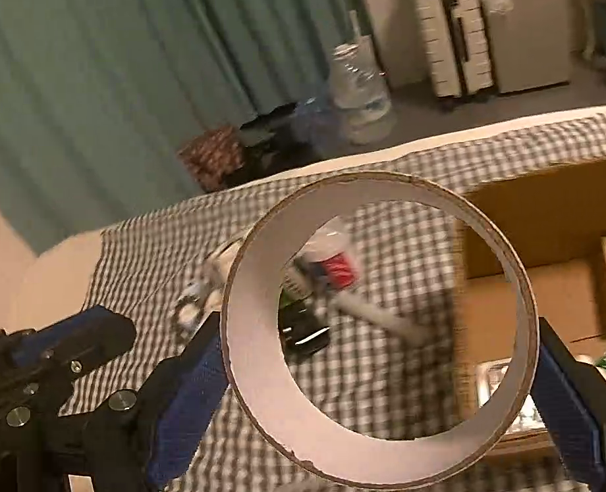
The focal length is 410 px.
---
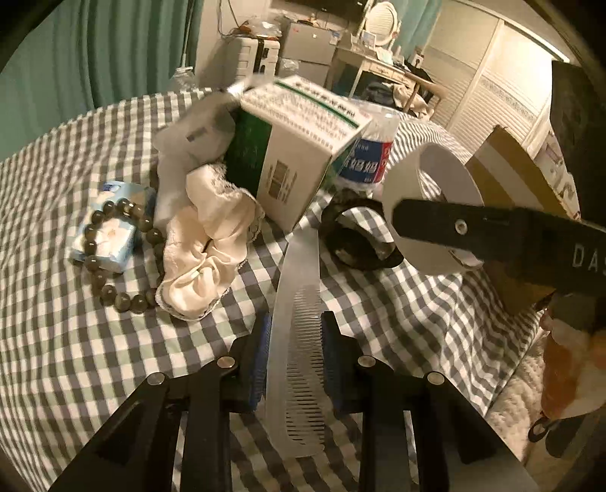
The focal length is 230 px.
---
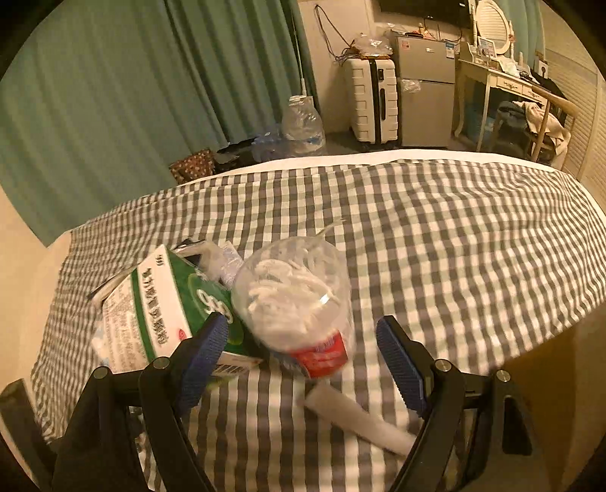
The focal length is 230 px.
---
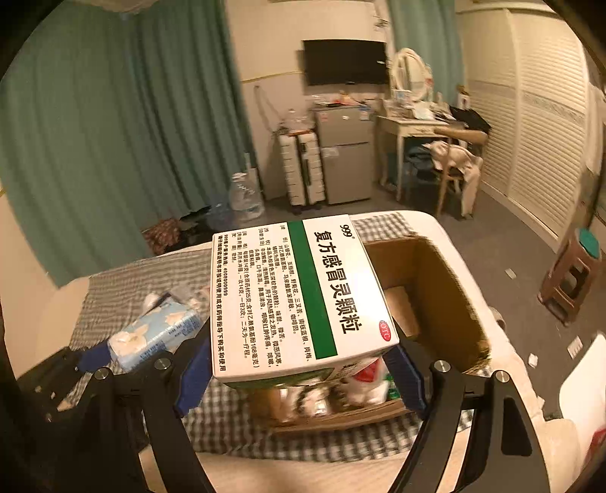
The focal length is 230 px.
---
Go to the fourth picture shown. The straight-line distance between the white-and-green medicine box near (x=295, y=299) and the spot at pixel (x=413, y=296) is 0.36 m.
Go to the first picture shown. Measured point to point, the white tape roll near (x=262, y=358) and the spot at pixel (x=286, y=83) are 2.34 m apart.
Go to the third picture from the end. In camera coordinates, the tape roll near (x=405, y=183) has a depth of 0.11 m.
